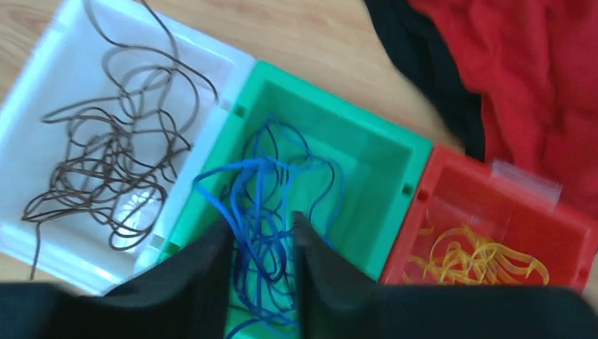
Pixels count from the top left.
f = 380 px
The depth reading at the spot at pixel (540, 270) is 10.1 inches.
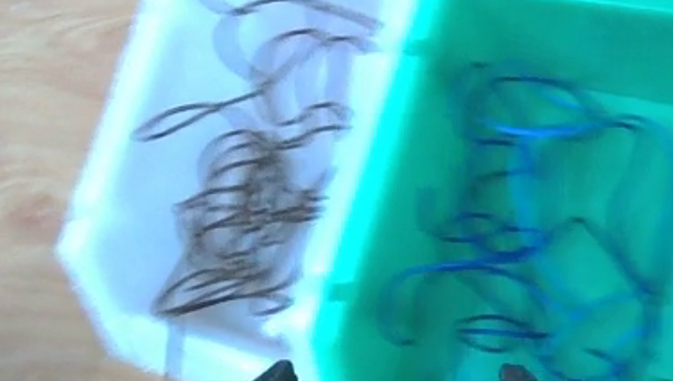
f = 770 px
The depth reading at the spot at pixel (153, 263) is 13.8 inches.
